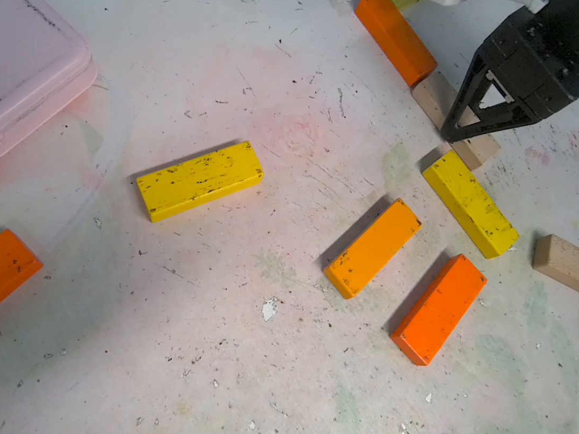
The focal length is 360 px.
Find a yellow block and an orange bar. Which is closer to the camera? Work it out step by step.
Yellow block: at (222, 173), depth: about 26.3 cm
Orange bar: at (379, 15), depth: about 32.5 cm
Compare the depths: 26.3 < 32.5
Answer: yellow block
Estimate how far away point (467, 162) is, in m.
0.320
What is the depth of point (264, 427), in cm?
24.2
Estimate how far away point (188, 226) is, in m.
0.263
